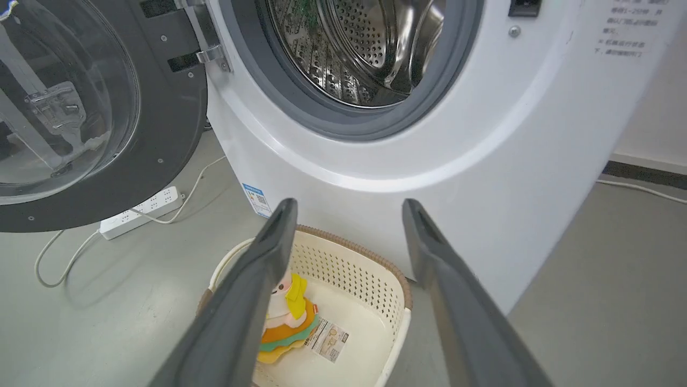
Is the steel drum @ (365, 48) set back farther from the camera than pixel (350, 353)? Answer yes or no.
yes
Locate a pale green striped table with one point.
pale green striped table not visible
